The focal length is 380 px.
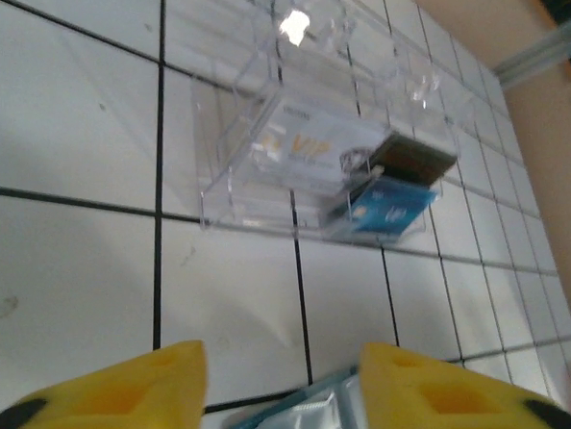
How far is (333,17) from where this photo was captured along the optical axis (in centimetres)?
39.8

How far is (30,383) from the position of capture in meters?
0.145

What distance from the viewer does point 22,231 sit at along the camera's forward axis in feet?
0.521

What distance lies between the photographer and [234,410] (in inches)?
7.73

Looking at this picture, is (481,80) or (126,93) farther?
(481,80)

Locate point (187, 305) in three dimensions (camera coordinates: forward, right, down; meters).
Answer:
(0.197, -0.051, 0.048)

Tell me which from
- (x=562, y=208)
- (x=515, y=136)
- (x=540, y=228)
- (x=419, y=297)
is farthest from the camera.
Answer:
(x=515, y=136)

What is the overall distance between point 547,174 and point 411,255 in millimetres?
534

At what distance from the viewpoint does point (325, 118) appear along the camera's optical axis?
0.207 m

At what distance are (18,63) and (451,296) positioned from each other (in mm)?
390

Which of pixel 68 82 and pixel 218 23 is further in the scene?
pixel 218 23

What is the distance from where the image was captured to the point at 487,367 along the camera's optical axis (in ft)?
1.269

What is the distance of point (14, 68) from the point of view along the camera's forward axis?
6.96 inches

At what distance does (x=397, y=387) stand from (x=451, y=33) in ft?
2.449

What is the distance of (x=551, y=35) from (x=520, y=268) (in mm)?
485

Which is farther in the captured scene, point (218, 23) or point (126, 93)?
point (218, 23)

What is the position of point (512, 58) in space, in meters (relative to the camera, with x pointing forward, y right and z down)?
(0.774, 0.457, -0.314)

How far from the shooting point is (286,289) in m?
0.245

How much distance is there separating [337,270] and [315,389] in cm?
8.6

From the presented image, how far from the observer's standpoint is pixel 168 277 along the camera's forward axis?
0.641 ft

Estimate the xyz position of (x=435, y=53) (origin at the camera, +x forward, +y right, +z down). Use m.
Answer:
(0.569, 0.223, -0.238)

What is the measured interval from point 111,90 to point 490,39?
74.4 cm

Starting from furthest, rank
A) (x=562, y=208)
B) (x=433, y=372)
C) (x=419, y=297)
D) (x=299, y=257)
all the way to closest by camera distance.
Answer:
(x=562, y=208)
(x=419, y=297)
(x=299, y=257)
(x=433, y=372)
